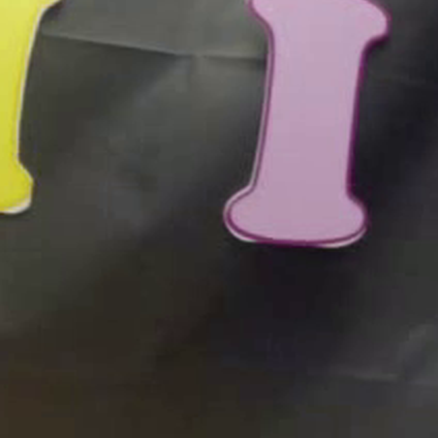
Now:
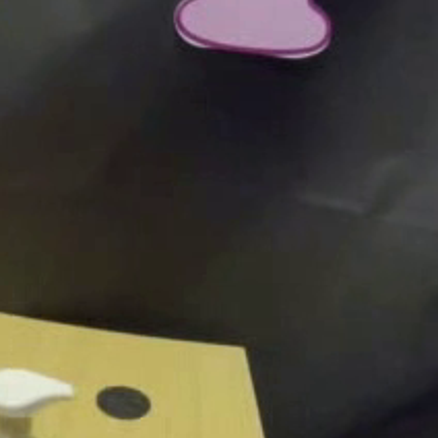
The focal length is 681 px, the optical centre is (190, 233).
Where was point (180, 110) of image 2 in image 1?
[227, 300]
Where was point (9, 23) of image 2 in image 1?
[57, 216]
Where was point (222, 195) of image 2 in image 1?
[266, 375]
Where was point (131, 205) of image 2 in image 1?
[177, 388]
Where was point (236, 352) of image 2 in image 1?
out of view
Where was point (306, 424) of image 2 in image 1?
out of view
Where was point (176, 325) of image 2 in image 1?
out of view
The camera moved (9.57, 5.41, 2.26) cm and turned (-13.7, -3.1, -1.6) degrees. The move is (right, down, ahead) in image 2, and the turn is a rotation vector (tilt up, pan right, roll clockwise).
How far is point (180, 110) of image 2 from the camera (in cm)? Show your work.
Same point in image 1: (227, 300)
Lens distortion: too large to triangulate
Depth by eye ≈ 75.5 cm
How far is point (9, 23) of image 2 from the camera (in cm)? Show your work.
Same point in image 1: (57, 216)
Lens distortion: too large to triangulate
Depth by eye ≈ 71.5 cm
